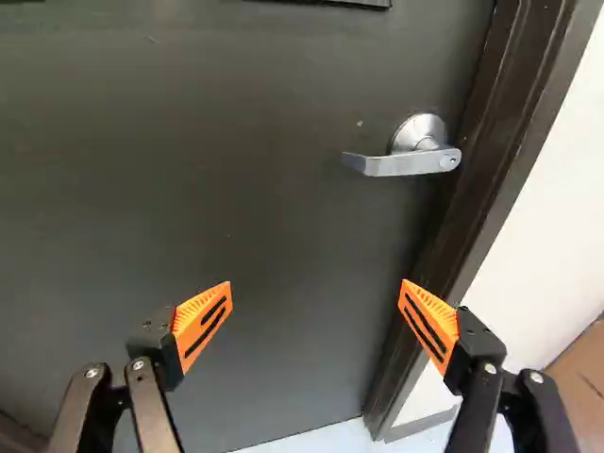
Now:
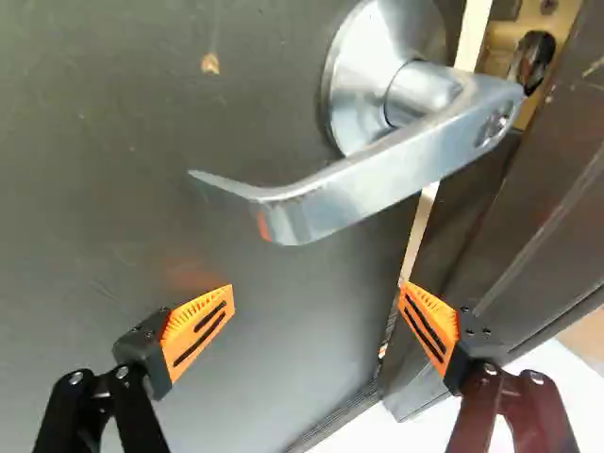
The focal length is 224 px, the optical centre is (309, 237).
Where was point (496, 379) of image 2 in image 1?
on the gripper
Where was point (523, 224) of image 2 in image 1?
[449, 203]
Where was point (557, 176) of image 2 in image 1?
[458, 179]
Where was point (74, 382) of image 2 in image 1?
on the gripper
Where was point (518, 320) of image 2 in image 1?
[450, 261]
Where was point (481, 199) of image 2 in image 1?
[435, 194]
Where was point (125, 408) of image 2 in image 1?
on the gripper
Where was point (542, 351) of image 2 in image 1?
hidden
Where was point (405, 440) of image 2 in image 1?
out of view
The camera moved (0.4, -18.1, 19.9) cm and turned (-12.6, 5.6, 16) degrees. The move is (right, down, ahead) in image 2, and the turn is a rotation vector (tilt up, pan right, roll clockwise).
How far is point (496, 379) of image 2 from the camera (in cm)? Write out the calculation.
In image 1: it moves with the camera, so can't triangulate
Depth ≈ 9.8 cm
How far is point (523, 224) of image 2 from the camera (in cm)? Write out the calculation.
In image 1: (449, 203)
Lens distortion: small
With the camera's turn undone = (449, 203) rotated by (12.6, -5.6, -16) degrees = (408, 118)
Shift in x = 408 − 523 = -115 px
Pixels from centre = 408 − 309 = 99 px
Depth = (focal length × move right − pixels from centre × move ahead) / shift = (224 × 0.4 − 99 × 19.9) / (-115) = (89.6 − 1970.1) / (-115) = -1880.5 / (-115) = 16.4 cm
